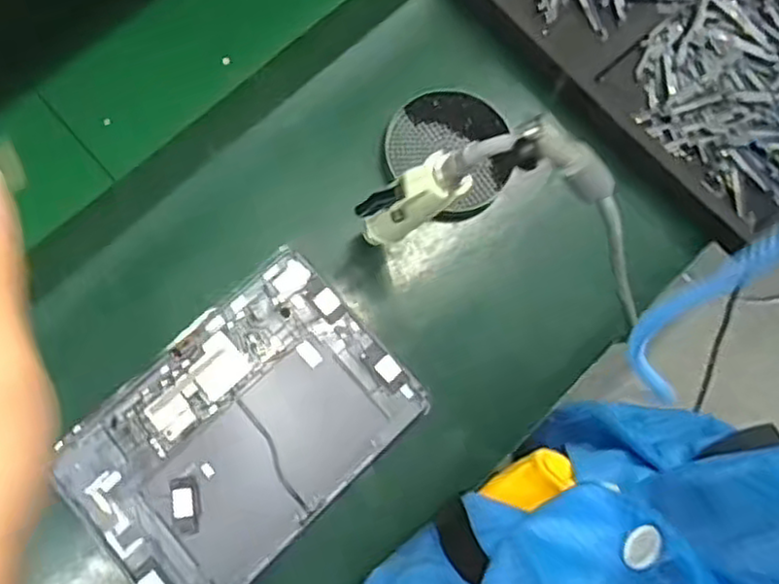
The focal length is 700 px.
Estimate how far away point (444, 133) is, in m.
0.611
